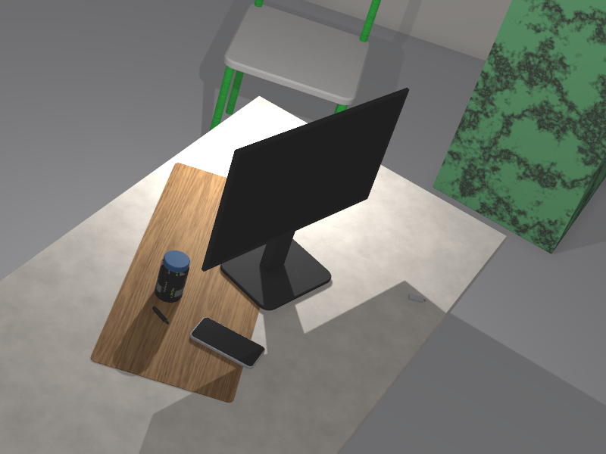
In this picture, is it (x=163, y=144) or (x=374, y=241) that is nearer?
(x=374, y=241)

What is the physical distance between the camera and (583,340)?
3815 millimetres

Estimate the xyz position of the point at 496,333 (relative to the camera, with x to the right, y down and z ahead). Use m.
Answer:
(0.622, 0.342, 3.731)

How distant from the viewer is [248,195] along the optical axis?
2.30 m

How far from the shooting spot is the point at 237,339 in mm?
2414

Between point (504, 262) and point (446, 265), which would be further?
point (504, 262)

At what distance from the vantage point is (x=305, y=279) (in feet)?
8.55

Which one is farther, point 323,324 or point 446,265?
point 446,265

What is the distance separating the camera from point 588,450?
11.287 ft

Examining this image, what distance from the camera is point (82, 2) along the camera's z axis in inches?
180.33

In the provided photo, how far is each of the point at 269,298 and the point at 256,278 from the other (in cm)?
6.3

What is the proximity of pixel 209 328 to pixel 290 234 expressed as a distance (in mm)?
292

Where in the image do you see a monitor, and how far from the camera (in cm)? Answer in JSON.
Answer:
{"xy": [296, 197], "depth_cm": 244.8}

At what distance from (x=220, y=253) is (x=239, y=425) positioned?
0.35m

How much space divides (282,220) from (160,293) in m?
0.30

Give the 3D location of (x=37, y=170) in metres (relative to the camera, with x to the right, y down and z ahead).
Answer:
(-0.857, -0.182, 3.749)

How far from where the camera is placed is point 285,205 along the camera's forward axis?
2.43 metres

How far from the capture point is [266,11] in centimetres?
396.8
